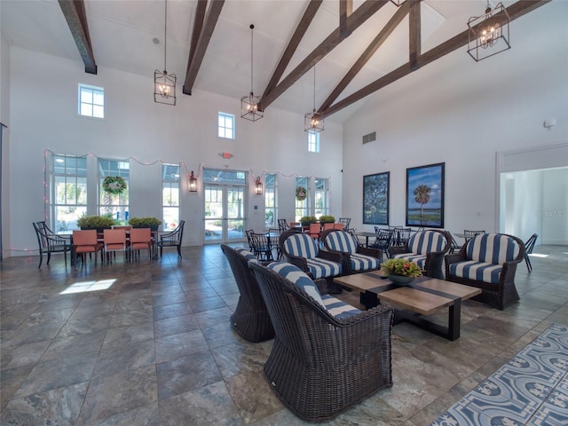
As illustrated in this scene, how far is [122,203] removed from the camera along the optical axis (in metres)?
7.42

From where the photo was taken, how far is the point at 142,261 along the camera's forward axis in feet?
19.5

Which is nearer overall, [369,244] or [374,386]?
[374,386]

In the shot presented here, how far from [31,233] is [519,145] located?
12.8m

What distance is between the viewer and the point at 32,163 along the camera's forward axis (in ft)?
21.0

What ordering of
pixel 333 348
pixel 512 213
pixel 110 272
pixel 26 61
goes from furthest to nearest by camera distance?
pixel 512 213 → pixel 26 61 → pixel 110 272 → pixel 333 348

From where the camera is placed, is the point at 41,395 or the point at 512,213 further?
the point at 512,213

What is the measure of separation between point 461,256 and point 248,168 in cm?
713

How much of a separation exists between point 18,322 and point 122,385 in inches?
78.4

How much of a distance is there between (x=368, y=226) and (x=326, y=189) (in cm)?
248

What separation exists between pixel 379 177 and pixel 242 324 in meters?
8.70

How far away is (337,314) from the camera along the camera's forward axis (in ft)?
6.43

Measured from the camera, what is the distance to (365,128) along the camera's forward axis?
10.4 metres

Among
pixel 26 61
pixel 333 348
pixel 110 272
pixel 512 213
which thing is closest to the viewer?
pixel 333 348

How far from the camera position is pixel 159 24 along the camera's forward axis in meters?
6.10

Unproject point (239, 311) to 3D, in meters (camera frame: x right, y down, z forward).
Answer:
(-0.48, 1.06, 2.68)

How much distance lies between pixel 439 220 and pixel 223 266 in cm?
679

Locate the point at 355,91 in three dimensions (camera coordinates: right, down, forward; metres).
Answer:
(2.73, -4.62, 9.47)

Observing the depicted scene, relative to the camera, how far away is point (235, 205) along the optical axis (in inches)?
367

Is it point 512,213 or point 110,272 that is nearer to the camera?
point 110,272

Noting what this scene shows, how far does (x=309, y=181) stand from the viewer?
10727 mm

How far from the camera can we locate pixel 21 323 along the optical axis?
2701 mm

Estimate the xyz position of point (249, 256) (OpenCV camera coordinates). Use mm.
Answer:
(-308, 388, 2234)
